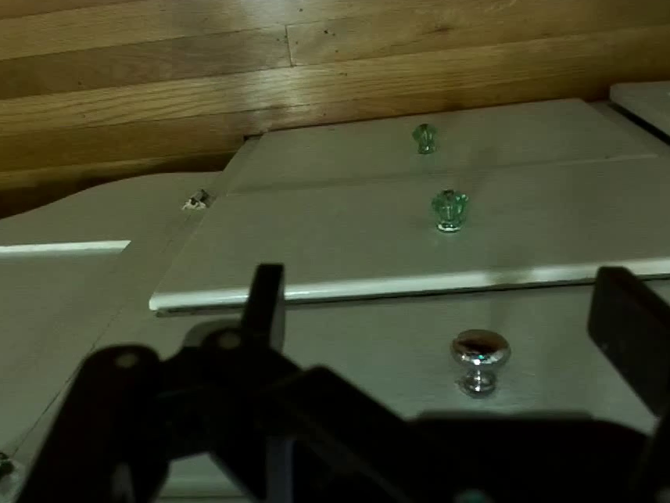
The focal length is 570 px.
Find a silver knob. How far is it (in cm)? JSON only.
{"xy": [480, 347], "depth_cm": 29.8}
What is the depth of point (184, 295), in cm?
43.2
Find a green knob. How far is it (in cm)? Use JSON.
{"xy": [449, 200], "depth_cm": 45.8}
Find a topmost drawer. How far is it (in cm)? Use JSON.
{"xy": [542, 132], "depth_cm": 67.3}
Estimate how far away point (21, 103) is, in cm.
91.0
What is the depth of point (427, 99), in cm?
84.3
